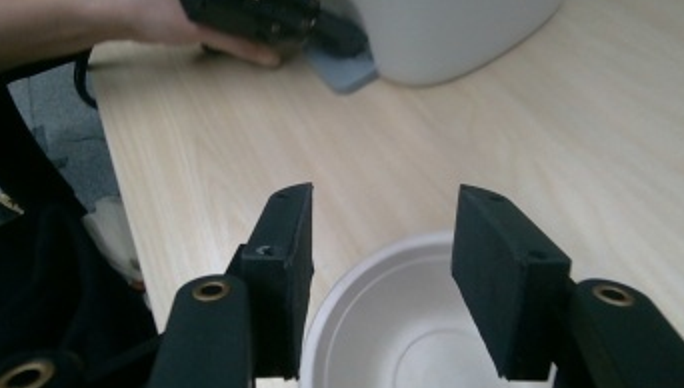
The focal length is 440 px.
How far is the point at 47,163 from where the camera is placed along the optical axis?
537mm

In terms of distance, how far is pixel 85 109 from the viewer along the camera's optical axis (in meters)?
1.410

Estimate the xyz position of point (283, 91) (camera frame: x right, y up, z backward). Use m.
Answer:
(-0.048, 0.084, -0.352)

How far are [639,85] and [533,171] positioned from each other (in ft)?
0.326

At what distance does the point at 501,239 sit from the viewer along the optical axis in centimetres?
7.8

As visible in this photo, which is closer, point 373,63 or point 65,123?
point 373,63

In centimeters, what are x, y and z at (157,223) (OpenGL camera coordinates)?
(-13.2, -2.1, -31.0)

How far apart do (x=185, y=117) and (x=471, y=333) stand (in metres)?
0.273

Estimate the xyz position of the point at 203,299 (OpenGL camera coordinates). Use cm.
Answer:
(-2.1, -1.6, -6.6)

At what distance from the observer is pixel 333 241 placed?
275mm

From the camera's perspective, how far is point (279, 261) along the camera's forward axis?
0.071 m

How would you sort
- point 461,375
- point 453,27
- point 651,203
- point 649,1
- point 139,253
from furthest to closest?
1. point 649,1
2. point 139,253
3. point 453,27
4. point 651,203
5. point 461,375

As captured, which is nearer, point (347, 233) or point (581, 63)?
point (347, 233)

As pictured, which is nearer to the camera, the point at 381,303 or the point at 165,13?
the point at 381,303

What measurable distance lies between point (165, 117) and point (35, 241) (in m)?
0.197

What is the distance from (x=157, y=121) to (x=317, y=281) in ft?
0.675

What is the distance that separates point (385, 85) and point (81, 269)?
31.0 centimetres

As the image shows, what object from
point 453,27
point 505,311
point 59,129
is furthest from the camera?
point 59,129

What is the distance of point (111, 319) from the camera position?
0.362 m

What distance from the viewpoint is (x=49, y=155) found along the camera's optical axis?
134.7cm

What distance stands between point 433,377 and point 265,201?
15.4 cm

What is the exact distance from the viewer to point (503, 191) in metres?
0.269

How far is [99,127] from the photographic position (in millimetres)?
1355
